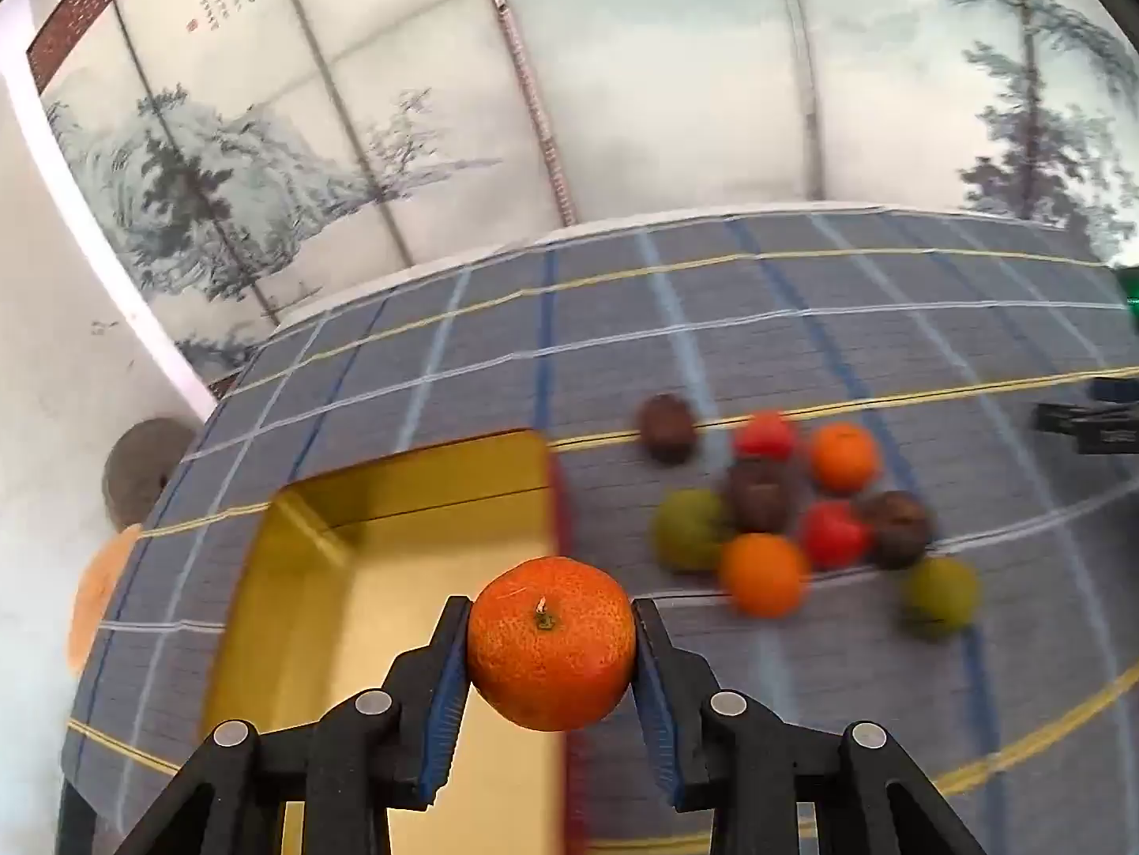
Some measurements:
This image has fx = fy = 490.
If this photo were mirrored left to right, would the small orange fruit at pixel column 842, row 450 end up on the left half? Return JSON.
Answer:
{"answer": "yes"}
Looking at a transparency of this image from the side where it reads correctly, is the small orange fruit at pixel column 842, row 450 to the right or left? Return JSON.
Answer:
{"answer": "right"}
